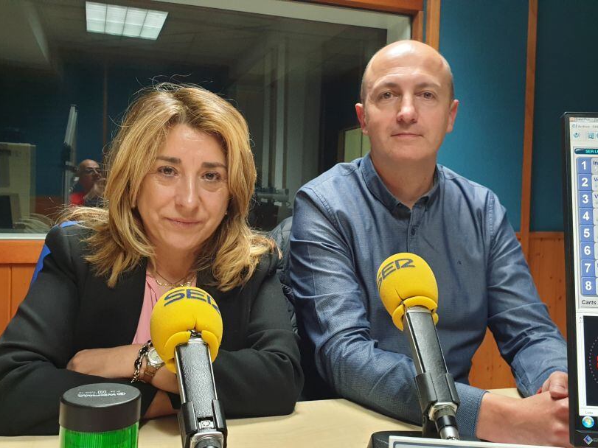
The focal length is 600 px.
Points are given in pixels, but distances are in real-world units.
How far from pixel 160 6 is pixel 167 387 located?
2256mm

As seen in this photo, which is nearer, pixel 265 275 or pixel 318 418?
pixel 318 418

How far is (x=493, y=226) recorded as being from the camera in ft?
5.22

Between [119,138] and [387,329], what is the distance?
2.52 ft

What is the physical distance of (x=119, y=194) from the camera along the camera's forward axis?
4.37 ft

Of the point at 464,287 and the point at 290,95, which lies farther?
the point at 290,95

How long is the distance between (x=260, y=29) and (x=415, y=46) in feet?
5.25

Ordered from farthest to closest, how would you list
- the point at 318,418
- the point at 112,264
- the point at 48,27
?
1. the point at 48,27
2. the point at 112,264
3. the point at 318,418

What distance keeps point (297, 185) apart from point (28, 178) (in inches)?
50.0

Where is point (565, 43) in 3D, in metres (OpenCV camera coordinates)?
(1.45, -0.98, 3.26)

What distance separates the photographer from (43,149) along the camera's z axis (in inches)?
108

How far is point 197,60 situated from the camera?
2.99 meters

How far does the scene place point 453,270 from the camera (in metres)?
1.53

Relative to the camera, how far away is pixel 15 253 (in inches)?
101

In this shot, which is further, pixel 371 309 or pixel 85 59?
pixel 85 59

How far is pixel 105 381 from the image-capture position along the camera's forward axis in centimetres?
109

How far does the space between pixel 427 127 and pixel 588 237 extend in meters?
0.91

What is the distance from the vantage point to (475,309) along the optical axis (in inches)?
59.3

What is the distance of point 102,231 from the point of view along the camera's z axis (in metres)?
1.36

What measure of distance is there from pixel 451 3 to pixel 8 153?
221 centimetres

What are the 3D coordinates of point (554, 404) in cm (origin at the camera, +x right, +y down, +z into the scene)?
(39, 27, 91)

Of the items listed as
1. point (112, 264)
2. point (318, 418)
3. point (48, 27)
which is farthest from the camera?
point (48, 27)

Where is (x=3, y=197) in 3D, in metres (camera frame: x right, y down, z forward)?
(-1.30, -0.12, 2.70)
